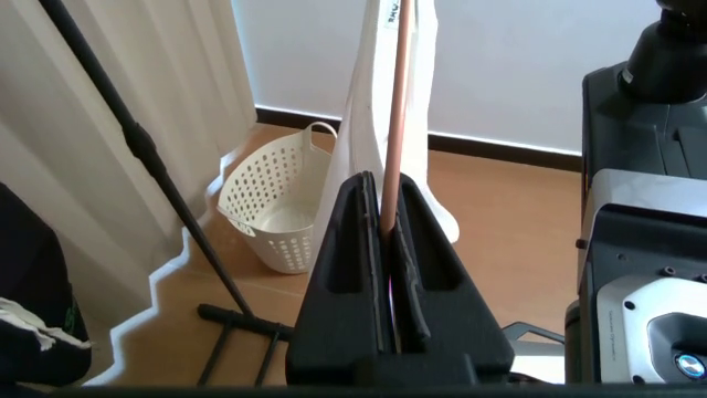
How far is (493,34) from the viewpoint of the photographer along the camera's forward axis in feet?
4.010

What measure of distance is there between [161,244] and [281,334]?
528 mm

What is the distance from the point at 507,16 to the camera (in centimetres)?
116.7

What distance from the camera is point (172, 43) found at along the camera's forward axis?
3.617 ft

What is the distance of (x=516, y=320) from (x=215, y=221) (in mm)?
1166

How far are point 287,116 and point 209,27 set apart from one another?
21.96 inches

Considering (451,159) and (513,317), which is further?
(451,159)

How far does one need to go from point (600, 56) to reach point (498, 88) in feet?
1.065

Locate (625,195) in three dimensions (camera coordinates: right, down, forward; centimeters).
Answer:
(27.7, -0.2, 36.0)

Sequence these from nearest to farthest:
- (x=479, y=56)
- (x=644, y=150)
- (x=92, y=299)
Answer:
(x=644, y=150)
(x=92, y=299)
(x=479, y=56)

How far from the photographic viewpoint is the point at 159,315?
3.971ft

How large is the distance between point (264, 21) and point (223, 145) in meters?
0.529

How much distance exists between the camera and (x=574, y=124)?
137.7 cm

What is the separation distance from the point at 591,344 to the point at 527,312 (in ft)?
3.241

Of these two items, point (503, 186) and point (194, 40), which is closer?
point (194, 40)

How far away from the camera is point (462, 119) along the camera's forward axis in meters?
1.504

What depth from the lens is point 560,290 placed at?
121.2cm

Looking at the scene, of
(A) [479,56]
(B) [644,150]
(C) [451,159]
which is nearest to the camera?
(B) [644,150]

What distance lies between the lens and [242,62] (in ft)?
5.142

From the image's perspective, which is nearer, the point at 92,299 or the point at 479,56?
the point at 92,299

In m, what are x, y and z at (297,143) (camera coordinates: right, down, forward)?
(-0.189, -0.191, 1.269)

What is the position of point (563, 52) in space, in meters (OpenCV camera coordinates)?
(0.715, -0.487, 1.201)

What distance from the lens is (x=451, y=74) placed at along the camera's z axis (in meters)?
1.369
